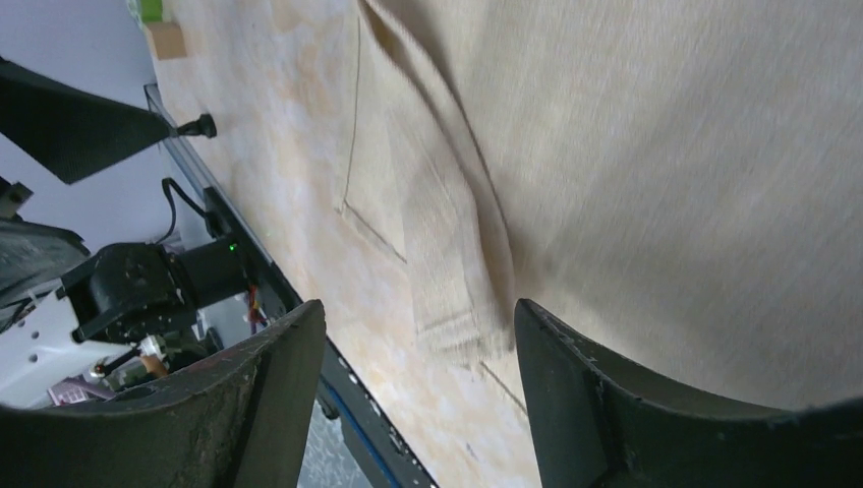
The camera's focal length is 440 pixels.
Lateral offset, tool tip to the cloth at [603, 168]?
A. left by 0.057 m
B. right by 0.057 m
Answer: B. right by 0.057 m
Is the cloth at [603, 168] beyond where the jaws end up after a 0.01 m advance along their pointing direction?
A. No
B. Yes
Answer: B. Yes
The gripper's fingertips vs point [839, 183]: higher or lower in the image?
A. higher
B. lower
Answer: B. lower
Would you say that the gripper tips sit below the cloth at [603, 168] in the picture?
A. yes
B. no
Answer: A. yes
